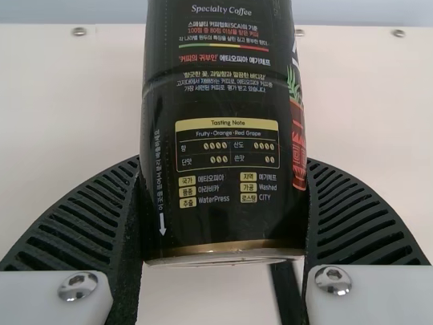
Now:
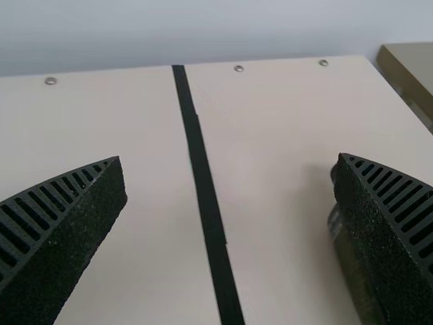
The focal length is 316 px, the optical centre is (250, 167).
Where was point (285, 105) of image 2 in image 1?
[358, 81]
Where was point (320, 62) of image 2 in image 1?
[395, 33]
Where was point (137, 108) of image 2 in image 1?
hidden
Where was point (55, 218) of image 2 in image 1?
on the gripper
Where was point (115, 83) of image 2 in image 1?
hidden
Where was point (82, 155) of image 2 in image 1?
[117, 124]
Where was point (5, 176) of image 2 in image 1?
[24, 144]
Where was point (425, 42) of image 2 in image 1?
out of view
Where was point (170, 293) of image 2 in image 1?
[225, 312]
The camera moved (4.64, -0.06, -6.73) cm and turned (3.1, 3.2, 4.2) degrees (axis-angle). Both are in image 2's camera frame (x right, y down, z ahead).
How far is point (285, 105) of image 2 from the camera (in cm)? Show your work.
Match in image 1: (358, 81)
Lens distortion: small
Corrected for the turn = (358, 81) rotated by (-3.1, -3.2, -4.2) degrees = (332, 94)
Parallax in x = 332 - 285 = 47 px
Pixels from centre = 332 - 250 = 82 px
Depth = (focal length * move right - pixels from centre * move ahead) / parallax = (316 * 4.64 - 82 * (-6.73)) / 47 = (1466.24 - (-551.86)) / 47 = 2018.1 / 47 = 42.9 cm
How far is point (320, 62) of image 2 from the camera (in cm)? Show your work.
Match in image 1: (395, 33)
Lens distortion: small
Corrected for the turn = (395, 33) rotated by (-3.1, -3.2, -4.2) degrees = (362, 46)
Parallax in x = 362 - 320 = 42 px
Pixels from centre = 362 - 250 = 112 px
Depth = (focal length * move right - pixels from centre * move ahead) / parallax = (316 * 4.64 - 112 * (-6.73)) / 42 = (1466.24 - (-753.76)) / 42 = 2220 / 42 = 52.9 cm
